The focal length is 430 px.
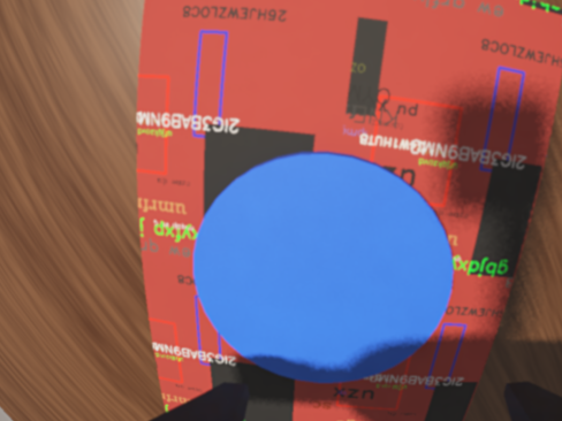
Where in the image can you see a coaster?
(323, 267)

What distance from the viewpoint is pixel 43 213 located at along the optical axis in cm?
16.7

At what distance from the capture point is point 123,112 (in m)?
0.146

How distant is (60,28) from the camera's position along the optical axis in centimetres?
13.9

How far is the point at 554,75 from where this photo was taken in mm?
109

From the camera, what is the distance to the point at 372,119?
12.4cm

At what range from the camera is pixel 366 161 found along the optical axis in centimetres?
12.6

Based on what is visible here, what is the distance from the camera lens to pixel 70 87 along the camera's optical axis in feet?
0.480

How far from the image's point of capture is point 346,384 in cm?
16.1

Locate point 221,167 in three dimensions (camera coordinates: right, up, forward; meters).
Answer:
(-0.019, 0.014, 0.137)

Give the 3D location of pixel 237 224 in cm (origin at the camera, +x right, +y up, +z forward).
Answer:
(-1.4, -0.5, 13.9)

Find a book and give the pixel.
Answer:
[363,94]
